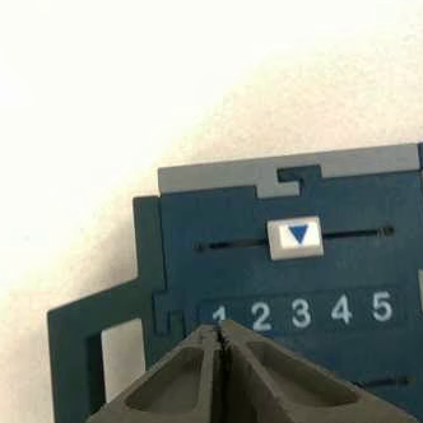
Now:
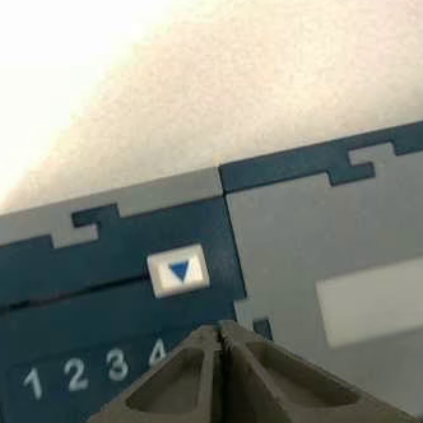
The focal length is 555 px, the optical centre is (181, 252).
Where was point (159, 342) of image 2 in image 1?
[344, 298]
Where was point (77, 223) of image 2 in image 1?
[281, 178]
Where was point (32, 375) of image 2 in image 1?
[220, 311]
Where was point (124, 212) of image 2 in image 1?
[326, 173]
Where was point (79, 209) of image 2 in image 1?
[285, 166]
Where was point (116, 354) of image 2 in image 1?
[301, 303]
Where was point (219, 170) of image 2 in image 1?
[419, 146]
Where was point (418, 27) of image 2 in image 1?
out of view
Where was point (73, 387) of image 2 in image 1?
[256, 329]
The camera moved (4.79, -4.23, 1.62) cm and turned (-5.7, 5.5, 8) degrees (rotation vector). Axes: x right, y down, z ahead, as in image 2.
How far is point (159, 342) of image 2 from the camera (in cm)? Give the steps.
In image 1: (344, 298)
Lens distortion: small
Corrected for the turn = (344, 298) rotated by (5.7, -5.5, -8) degrees = (288, 224)
Parallax in x = 288 - 159 = 129 px
Pixels from centre = 288 - 181 = 107 px
Depth = (focal length * move right - pixels from centre * move ahead) / parallax = (555 * 4.79 - 107 * 1.62) / 129 = (2658.45 - 173.34) / 129 = 2485.11 / 129 = 19.3 cm
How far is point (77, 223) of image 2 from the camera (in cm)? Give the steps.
In image 1: (281, 178)
Lens distortion: small
Corrected for the turn = (281, 178) rotated by (5.7, -5.5, -8) degrees = (213, 113)
Parallax in x = 213 - 77 = 136 px
Pixels from centre = 213 - 181 = 32 px
Depth = (focal length * move right - pixels from centre * move ahead) / parallax = (555 * 4.79 - 32 * 1.62) / 136 = (2658.45 - 51.84) / 136 = 2606.61 / 136 = 19.2 cm
